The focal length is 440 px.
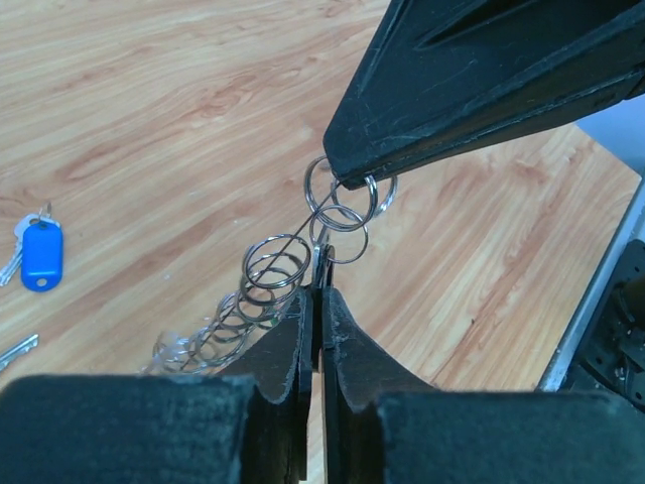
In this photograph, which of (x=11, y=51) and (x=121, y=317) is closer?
(x=121, y=317)

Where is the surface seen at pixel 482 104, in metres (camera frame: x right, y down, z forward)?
(0.035, -0.030, 0.095)

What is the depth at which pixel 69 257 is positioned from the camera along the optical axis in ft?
0.93

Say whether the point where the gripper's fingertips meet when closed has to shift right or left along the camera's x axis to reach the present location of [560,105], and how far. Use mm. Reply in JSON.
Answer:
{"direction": "right", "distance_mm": 60}

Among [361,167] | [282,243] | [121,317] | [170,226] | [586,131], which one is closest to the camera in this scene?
[361,167]

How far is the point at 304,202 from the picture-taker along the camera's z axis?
369mm

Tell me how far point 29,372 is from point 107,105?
22.1 centimetres

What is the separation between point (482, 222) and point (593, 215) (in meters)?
0.16

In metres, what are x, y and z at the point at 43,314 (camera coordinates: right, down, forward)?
(-0.169, 0.044, 0.261)

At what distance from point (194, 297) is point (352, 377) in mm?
238

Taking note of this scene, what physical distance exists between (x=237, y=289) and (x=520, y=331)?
0.786 feet

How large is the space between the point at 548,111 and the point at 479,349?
0.27 metres

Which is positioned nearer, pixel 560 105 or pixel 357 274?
pixel 560 105

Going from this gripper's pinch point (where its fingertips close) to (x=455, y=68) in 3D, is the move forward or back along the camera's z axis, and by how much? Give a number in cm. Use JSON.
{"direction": "back", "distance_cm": 4.9}

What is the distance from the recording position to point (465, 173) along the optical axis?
1.491ft

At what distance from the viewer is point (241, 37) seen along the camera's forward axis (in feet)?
1.51

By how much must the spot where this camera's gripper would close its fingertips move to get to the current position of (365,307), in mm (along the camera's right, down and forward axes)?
(35, 31, 184)

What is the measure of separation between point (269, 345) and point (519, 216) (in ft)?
1.36

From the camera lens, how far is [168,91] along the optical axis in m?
0.39

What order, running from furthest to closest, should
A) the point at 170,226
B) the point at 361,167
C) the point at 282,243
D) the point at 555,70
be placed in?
the point at 282,243
the point at 170,226
the point at 361,167
the point at 555,70

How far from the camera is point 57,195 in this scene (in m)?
0.30

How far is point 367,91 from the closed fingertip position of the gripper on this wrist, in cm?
7.1

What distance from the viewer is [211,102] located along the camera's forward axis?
397mm

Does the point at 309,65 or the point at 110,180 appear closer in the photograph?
the point at 110,180

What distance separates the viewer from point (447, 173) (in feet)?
1.46

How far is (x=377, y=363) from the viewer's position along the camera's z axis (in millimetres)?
86

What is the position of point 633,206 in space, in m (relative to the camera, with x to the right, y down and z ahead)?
(0.374, -0.043, 0.520)
